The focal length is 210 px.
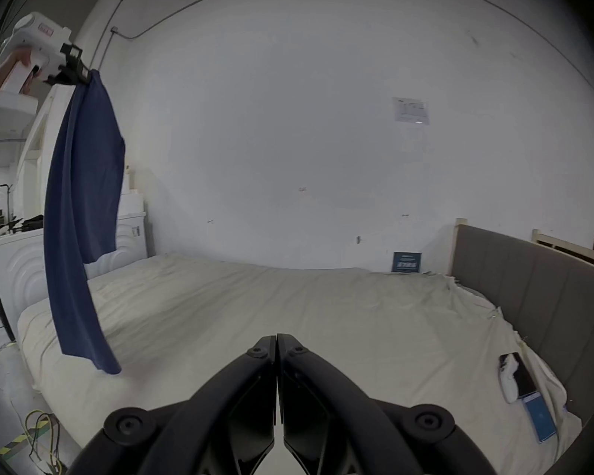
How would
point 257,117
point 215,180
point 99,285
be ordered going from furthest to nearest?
point 215,180 → point 257,117 → point 99,285

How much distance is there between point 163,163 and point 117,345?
4.778 feet

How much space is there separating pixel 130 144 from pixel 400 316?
7.822 feet

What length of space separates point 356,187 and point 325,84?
67.2 centimetres

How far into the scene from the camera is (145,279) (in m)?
0.879

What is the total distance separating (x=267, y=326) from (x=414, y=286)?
701 mm

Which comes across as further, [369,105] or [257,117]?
[257,117]

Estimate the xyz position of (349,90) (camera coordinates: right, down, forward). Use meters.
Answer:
(0.326, -0.879, 1.053)

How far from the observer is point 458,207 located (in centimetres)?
102.9

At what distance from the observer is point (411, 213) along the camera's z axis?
110.8cm

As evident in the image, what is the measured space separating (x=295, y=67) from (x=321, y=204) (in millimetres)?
929

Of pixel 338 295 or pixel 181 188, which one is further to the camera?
pixel 181 188

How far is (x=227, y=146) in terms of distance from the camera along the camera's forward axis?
1.268m

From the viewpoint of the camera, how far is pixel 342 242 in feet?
3.989

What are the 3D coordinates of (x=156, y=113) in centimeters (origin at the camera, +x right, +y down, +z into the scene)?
(-117.8, -108.7, 134.6)

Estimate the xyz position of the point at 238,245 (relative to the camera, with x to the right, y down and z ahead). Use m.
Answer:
(-0.385, 0.053, 1.359)

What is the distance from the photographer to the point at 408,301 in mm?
741

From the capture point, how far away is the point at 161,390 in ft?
1.015

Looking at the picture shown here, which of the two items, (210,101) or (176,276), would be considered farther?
(210,101)

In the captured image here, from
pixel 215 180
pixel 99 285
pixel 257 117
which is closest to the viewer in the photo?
pixel 99 285

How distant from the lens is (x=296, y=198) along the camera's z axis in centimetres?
123.5

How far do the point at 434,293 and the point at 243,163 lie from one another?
1.271 meters

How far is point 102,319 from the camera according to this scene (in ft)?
1.612
